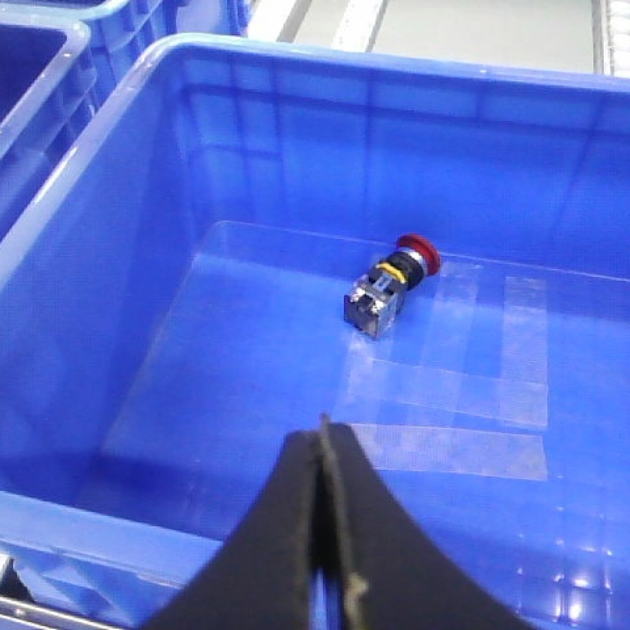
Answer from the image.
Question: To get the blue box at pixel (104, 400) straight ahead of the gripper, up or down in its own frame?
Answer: Down.

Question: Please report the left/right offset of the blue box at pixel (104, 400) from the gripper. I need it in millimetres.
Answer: 133 millimetres left.

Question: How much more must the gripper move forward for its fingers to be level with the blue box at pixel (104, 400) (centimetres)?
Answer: 26.0 centimetres.

